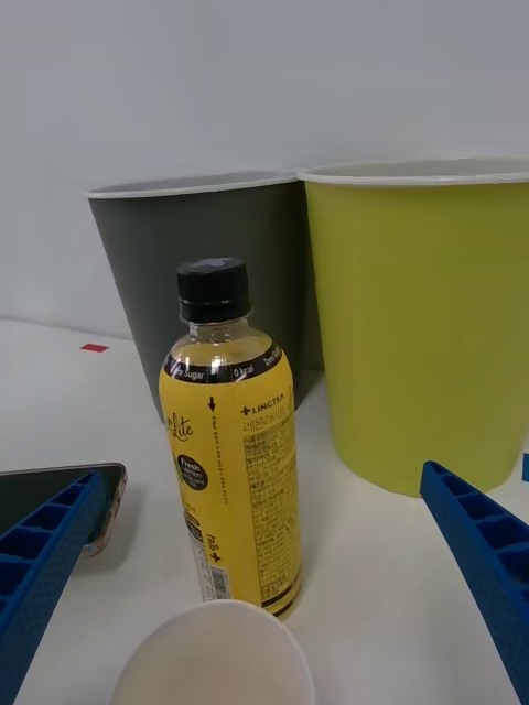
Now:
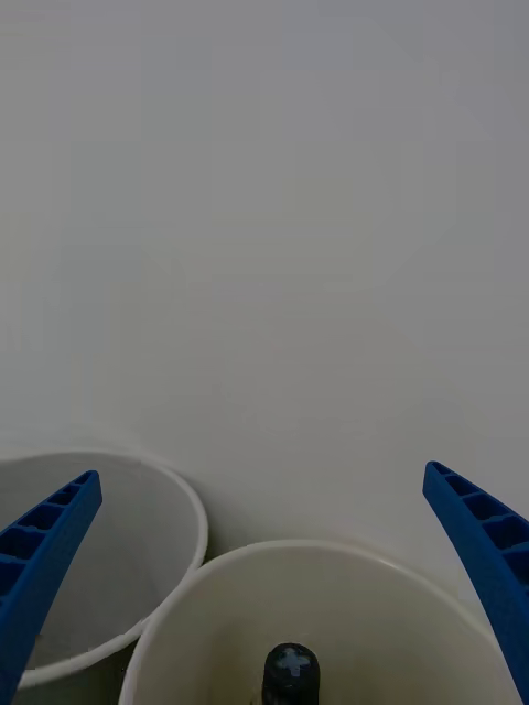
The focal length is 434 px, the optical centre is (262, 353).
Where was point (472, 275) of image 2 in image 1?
out of view
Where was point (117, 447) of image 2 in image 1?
[225, 172]
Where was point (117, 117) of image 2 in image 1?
out of view
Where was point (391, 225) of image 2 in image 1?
out of view
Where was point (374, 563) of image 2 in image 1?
[456, 158]
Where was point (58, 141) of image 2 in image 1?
out of view
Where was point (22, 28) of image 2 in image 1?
out of view
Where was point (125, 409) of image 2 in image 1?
[227, 129]
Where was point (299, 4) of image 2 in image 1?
out of view
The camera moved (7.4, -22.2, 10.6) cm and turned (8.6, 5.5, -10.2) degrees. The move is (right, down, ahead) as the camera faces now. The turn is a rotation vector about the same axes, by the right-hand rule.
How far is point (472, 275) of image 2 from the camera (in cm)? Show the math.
In image 1: out of view, so can't triangulate
Estimated depth ≈ 23.3 cm
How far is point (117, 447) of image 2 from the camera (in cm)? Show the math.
In image 1: (225, 172)
Lens distortion: small
With the camera's turn undone = (225, 172) rotated by (-8.6, -5.5, 10.2) degrees = (212, 236)
Shift in y = 236 - 447 = -211 px
Pixels from centre = 236 - 353 = -117 px
Depth = (focal length · move down - pixels from centre · move ahead) / shift = (434 · (-22.2) - (-117) · 10.6) / (-211) = (-9634.8 - (-1240.2)) / (-211) = -8394.6 / (-211) = 39.8 cm
